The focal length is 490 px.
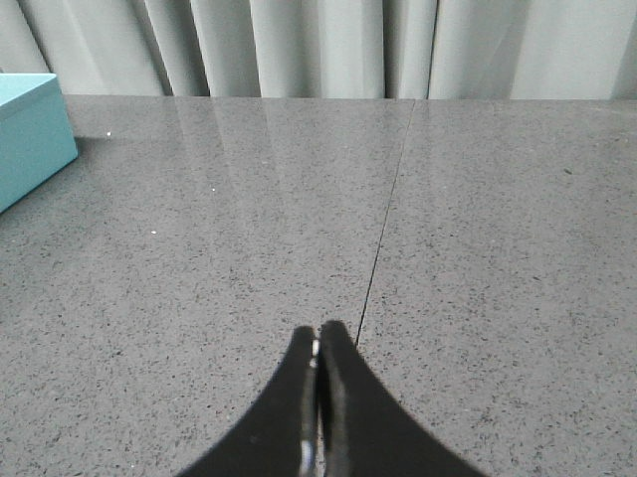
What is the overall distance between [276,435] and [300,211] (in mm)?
414

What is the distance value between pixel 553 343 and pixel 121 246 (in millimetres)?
367

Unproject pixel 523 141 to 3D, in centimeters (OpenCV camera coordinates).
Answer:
(23.2, -9.6, 55.3)

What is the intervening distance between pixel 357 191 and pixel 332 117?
0.626 ft

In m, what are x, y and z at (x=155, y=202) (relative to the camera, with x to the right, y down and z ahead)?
(-0.168, -0.026, 0.517)

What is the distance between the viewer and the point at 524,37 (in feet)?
2.025

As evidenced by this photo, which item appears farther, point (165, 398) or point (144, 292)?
point (144, 292)

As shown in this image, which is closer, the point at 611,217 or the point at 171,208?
the point at 611,217

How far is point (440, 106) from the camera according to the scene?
2.134ft

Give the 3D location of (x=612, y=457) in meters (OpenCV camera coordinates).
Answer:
(0.158, 0.123, 0.262)

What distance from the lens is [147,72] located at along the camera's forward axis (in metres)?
0.771

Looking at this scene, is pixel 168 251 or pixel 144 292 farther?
pixel 168 251

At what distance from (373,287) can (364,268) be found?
0.024m

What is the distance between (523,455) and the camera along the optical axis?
268 mm

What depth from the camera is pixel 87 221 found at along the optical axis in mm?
500

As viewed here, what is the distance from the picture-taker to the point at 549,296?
36.0cm

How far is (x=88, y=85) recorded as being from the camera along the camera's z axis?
816 mm

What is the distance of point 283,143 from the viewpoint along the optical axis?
60.5 cm

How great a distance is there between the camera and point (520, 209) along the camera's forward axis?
45.0 cm

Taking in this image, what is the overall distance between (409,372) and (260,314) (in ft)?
0.389

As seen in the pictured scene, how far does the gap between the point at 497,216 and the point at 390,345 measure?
0.593 feet

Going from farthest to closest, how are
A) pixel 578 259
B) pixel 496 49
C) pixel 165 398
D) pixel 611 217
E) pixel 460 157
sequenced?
pixel 496 49 → pixel 460 157 → pixel 611 217 → pixel 578 259 → pixel 165 398

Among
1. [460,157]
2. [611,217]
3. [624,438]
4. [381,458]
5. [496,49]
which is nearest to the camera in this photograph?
[381,458]
